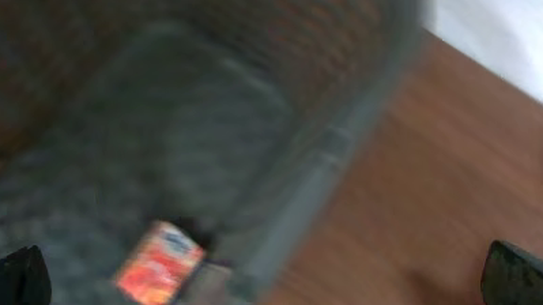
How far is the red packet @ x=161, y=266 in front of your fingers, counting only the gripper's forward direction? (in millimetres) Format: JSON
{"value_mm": 247}
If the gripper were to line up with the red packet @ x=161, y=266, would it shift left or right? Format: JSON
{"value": "left"}
